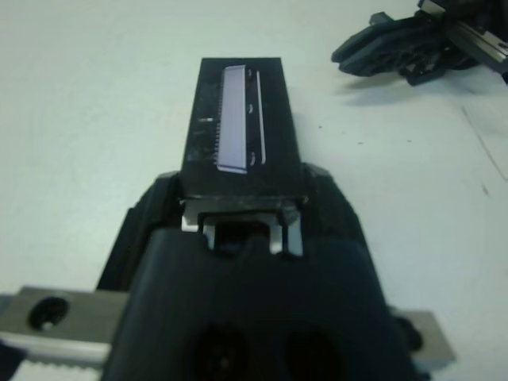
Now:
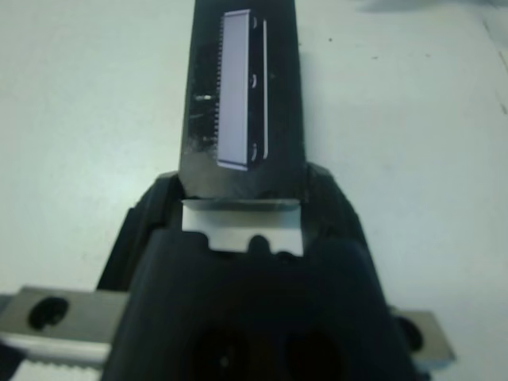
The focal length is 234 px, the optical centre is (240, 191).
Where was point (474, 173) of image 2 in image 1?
[460, 253]
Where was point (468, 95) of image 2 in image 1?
[450, 177]
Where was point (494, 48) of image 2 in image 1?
[473, 132]
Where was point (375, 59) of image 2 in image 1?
[361, 144]
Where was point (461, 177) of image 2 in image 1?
[448, 257]
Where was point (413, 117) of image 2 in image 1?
[399, 198]
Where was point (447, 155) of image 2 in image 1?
[433, 235]
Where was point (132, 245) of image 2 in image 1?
on the gripper
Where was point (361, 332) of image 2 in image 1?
on the gripper
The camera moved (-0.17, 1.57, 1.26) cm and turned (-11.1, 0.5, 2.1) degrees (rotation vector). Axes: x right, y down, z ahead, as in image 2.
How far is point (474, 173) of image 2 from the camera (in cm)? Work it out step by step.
Match in image 1: (460, 253)
Lens distortion: small
Without the rotation = (460, 253) rotated by (11.1, -0.5, -2.1) degrees = (451, 198)
Disparity in y = 198 - 173 = 25 px
Pixels from centre = 198 - 191 = 7 px
Depth = (focal length * move down - pixels from centre * move ahead) / disparity = (234 * 1.57 - 7 * 1.26) / 25 = (367.38 - 8.82) / 25 = 358.56 / 25 = 14.3 cm
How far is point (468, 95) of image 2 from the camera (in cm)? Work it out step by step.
Match in image 1: (450, 177)
Lens distortion: too large to triangulate
Estimated depth ~ 14.7 cm
